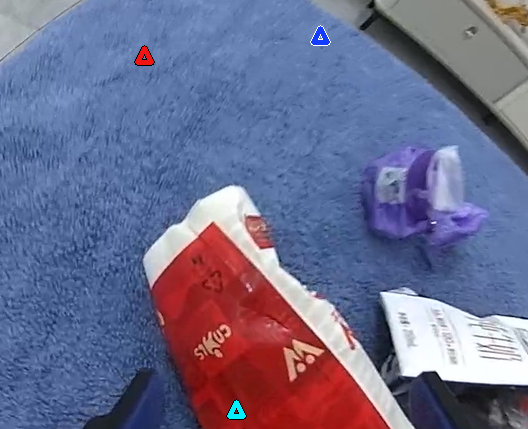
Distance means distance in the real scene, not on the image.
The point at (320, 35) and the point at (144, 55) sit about 14.9 centimeters from each other.
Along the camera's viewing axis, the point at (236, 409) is 11.7 centimeters out.
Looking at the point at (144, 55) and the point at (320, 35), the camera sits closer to the point at (144, 55).
